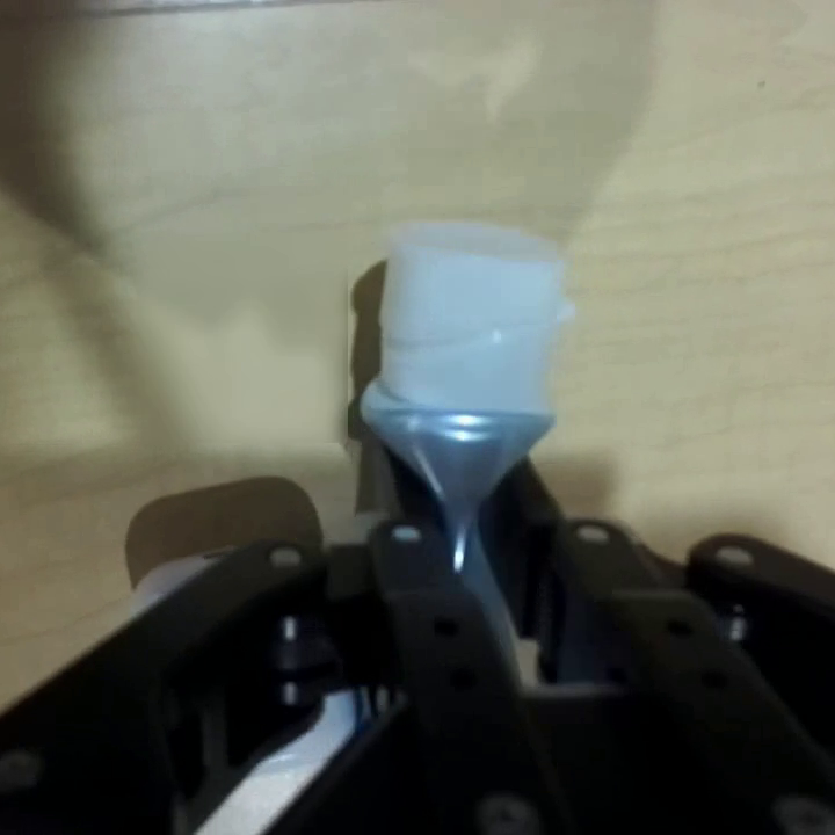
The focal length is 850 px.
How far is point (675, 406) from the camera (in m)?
0.195
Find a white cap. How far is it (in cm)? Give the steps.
Position in the image: (474, 309)
Edge pixels: (380, 312), (561, 321)
Span in the image = √((561 - 380)² + (321 - 312)²) = 181 px
Actual span ≈ 3.3 cm
Distance = focal length · actual span / span in the image = 850 · 3.3 / 181 = 15.5 cm
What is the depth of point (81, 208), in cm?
16.4
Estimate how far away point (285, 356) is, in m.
0.178
